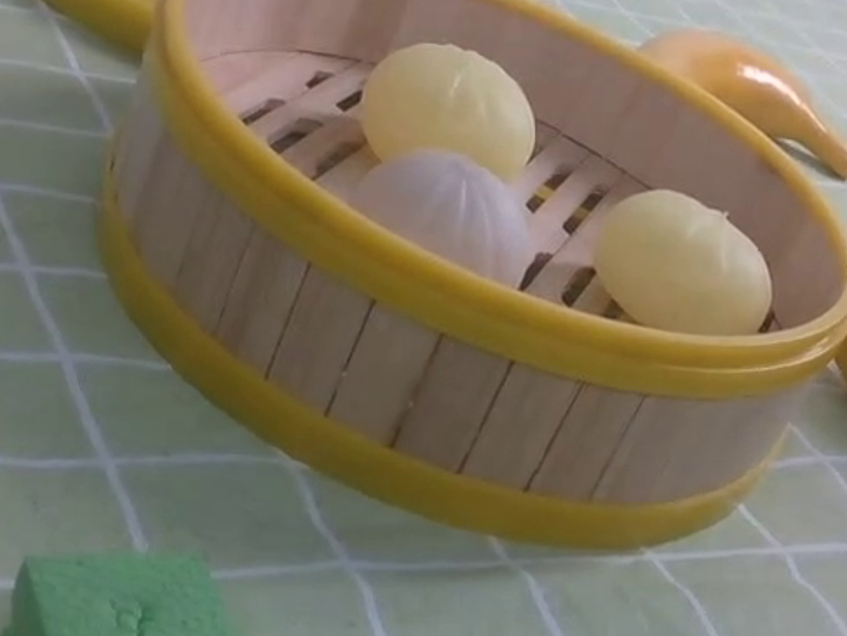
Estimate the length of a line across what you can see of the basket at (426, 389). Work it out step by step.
Actual span ≈ 19.5 cm
Edge pixels: (133, 95), (794, 411)
Apparent span = √((794 − 133)² + (411 − 95)²) = 733 px
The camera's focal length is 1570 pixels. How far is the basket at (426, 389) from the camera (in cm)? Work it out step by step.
Depth = focal length × actual span ÷ apparent span = 1570 × 19.5 ÷ 733 = 41.8 cm
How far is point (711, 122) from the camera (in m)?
0.533
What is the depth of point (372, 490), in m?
0.394
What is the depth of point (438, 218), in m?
0.400
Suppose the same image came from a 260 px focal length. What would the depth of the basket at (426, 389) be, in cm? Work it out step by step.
Depth = focal length × actual span ÷ apparent span = 260 × 19.5 ÷ 733 = 6.9 cm
